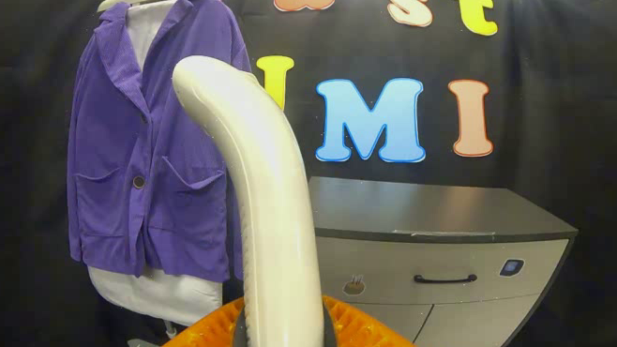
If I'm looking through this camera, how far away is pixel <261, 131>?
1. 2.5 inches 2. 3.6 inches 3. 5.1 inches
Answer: 3.
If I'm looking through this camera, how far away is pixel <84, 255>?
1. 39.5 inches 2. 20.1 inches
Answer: 2.
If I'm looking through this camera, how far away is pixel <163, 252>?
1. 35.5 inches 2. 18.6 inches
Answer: 2.
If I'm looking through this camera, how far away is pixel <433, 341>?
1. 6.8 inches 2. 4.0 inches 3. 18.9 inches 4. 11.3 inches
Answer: 3.
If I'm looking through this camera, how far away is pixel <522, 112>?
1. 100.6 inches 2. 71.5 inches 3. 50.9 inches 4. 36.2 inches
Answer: 4.
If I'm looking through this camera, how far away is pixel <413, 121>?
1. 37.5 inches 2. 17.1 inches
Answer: 1.
